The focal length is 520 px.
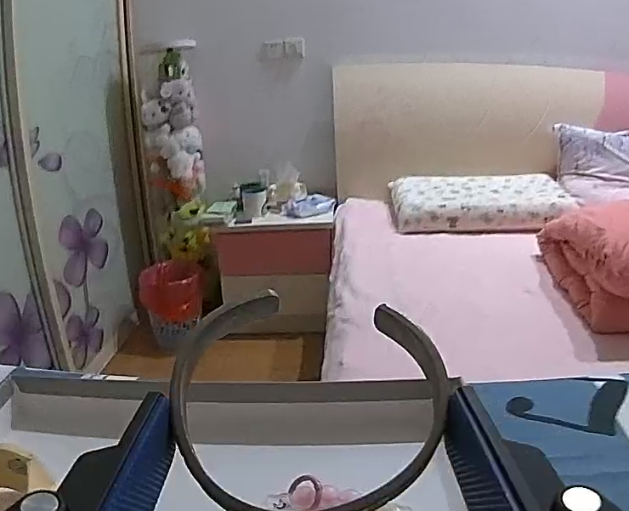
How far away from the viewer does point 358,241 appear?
1.71 m

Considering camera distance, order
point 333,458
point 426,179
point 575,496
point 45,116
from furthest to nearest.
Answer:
point 426,179 → point 45,116 → point 333,458 → point 575,496

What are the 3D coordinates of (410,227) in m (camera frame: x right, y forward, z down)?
(0.327, 1.763, -0.096)

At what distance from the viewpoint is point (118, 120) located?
6.854ft

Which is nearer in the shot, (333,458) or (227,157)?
(333,458)

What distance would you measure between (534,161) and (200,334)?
7.166 ft

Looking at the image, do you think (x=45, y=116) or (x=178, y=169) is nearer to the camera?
(x=45, y=116)

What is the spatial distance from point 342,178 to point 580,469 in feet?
6.37

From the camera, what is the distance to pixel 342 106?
209.4cm

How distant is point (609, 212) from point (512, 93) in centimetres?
103.0

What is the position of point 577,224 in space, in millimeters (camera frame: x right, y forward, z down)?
(663, 1207, -79)

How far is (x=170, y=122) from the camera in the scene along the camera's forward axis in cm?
202.3

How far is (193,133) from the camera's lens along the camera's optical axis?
2064mm

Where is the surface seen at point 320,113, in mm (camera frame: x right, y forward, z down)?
(27, 2165, -599)

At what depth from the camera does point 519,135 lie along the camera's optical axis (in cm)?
203.8

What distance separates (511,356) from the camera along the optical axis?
99.9 cm

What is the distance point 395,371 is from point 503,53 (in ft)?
5.37

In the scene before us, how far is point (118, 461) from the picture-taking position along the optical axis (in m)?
0.09

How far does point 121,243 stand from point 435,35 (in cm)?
158.8

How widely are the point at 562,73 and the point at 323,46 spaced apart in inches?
40.33

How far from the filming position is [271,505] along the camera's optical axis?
0.885 ft

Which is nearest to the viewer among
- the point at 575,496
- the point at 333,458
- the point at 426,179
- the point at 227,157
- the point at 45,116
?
the point at 575,496

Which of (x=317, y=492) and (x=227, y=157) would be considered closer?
(x=317, y=492)
